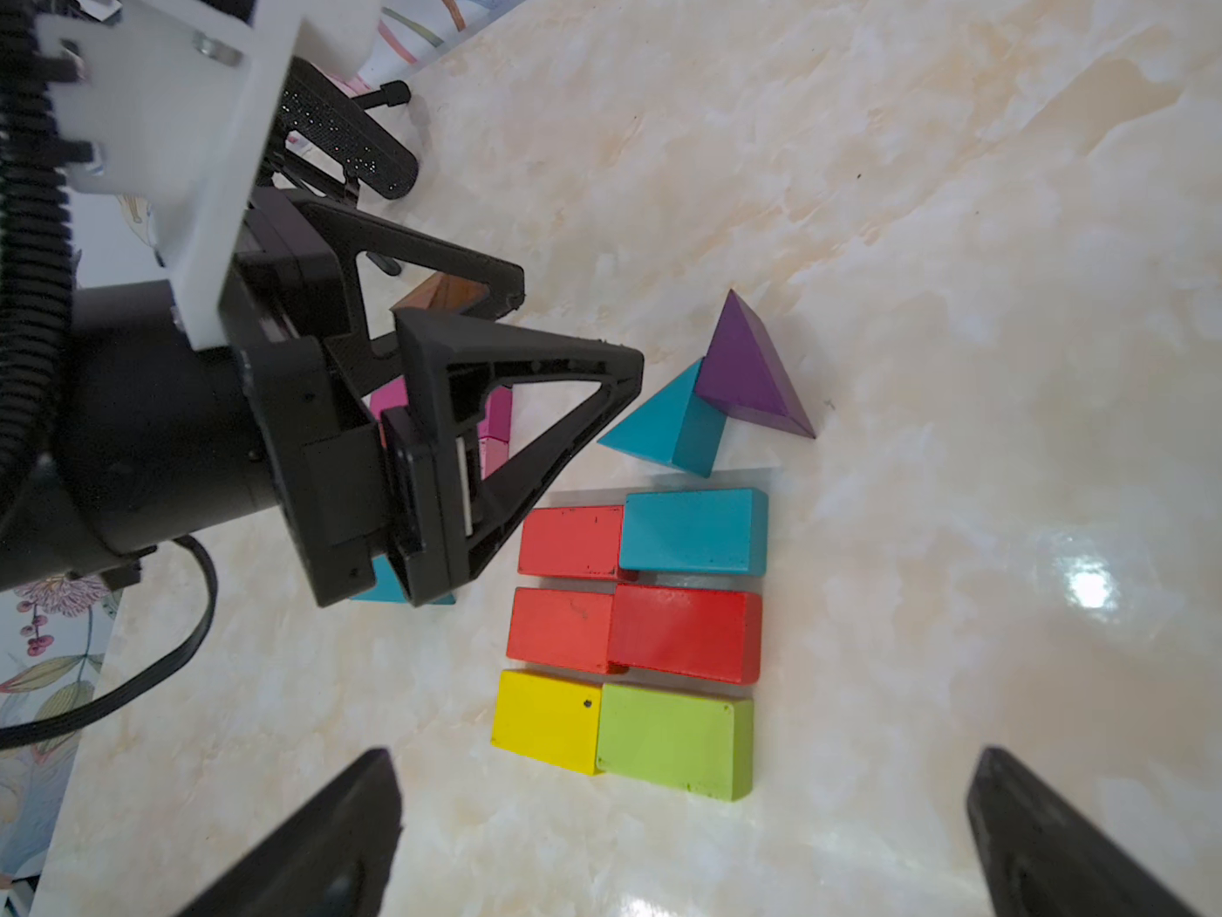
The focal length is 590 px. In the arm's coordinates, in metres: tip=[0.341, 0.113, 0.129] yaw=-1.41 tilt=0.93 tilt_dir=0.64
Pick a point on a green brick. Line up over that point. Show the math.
Green brick: pixel (669, 737)
Going straight down, the gripper lands at: (878, 730)
Error right in the image: about -0.073 m
Error up in the image: about -0.004 m
Image right, in the arm's axes = (cos(yaw), sin(yaw)) = (cos(-1.41), sin(-1.41)) = (0.160, -0.987)
Image up, in the arm's axes = (-sin(yaw), cos(yaw)) = (0.987, 0.160)
Move = error right * image right + error up * image up = -0.073 * (0.160, -0.987) + (-0.004) * (0.987, 0.160) = (-0.016, 0.071) m
New position = tip + move = (0.341, 0.113) + (-0.016, 0.071) = (0.325, 0.184) m
Distance to move = sqrt((-0.016)^2 + 0.071^2) = 0.073 m
Already lined up (within 0.02 m)? 0.073 >= 0.02, so no
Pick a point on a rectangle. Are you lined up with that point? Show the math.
Rectangle: pixel (698, 530)
Going straight down, the gripper lands at: (878, 730)
Error right in the image: about -0.058 m
Error up in the image: about 0.065 m
Image right, in the arm's axes = (cos(yaw), sin(yaw)) = (cos(-1.41), sin(-1.41)) = (0.160, -0.987)
Image up, in the arm's axes = (-sin(yaw), cos(yaw)) = (0.987, 0.160)
Move = error right * image right + error up * image up = -0.058 * (0.160, -0.987) + 0.065 * (0.987, 0.160) = (0.055, 0.068) m
New position = tip + move = (0.341, 0.113) + (0.055, 0.068) = (0.396, 0.181) m
Distance to move = sqrt(0.055^2 + 0.068^2) = 0.087 m
Lined up (within 0.02 m)? 0.087 >= 0.02, so no
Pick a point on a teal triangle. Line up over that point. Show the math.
Teal triangle: pixel (669, 432)
Going straight down, the gripper lands at: (878, 730)
Error right in the image: about -0.062 m
Error up in the image: about 0.099 m
Image right, in the arm's axes = (cos(yaw), sin(yaw)) = (cos(-1.41), sin(-1.41)) = (0.160, -0.987)
Image up, in the arm's axes = (-sin(yaw), cos(yaw)) = (0.987, 0.160)
Move = error right * image right + error up * image up = -0.062 * (0.160, -0.987) + 0.099 * (0.987, 0.160) = (0.088, 0.077) m
New position = tip + move = (0.341, 0.113) + (0.088, 0.077) = (0.429, 0.190) m
Distance to move = sqrt(0.088^2 + 0.077^2) = 0.117 m
Already lined up (within 0.02 m)? 0.117 >= 0.02, so no
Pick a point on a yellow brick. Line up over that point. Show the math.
Yellow brick: pixel (547, 712)
Going straight down, the gripper lands at: (878, 730)
Error right in the image: about -0.135 m
Error up in the image: about 0.001 m
Image right, in the arm's axes = (cos(yaw), sin(yaw)) = (cos(-1.41), sin(-1.41)) = (0.160, -0.987)
Image up, in the arm's axes = (-sin(yaw), cos(yaw)) = (0.987, 0.160)
Move = error right * image right + error up * image up = -0.135 * (0.160, -0.987) + 0.001 * (0.987, 0.160) = (-0.021, 0.133) m
New position = tip + move = (0.341, 0.113) + (-0.021, 0.133) = (0.320, 0.246) m
Distance to move = sqrt((-0.021)^2 + 0.133^2) = 0.135 m
Already lined up (within 0.02 m)? 0.135 >= 0.02, so no
